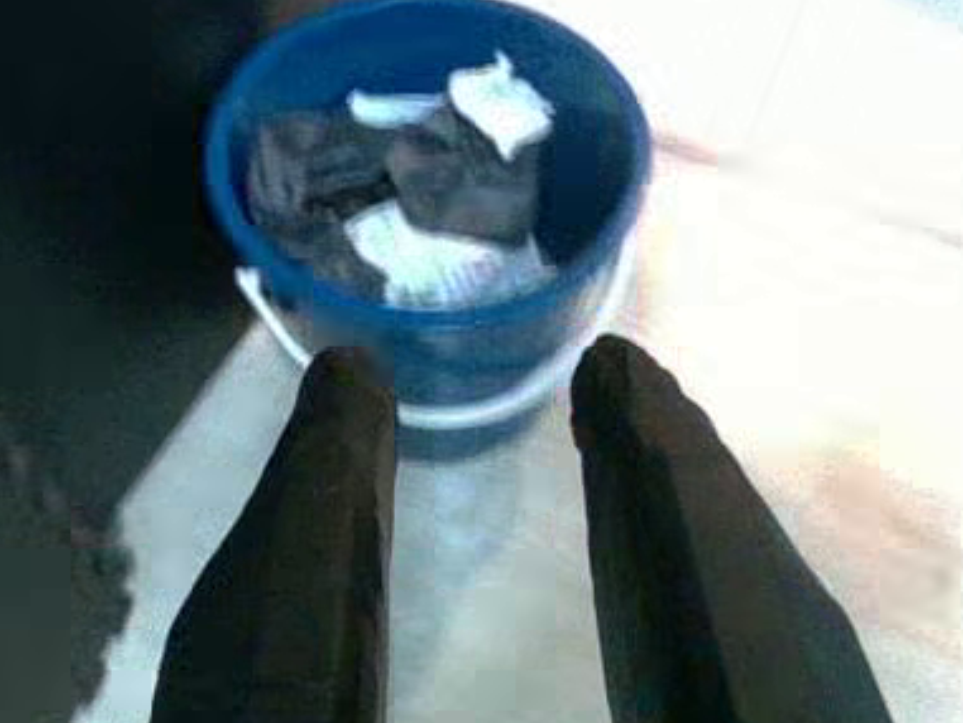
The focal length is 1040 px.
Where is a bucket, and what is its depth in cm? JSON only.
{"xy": [471, 372], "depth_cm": 64.0}
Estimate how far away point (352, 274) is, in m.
0.703
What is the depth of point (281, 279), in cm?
60.8
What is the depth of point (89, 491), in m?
0.724
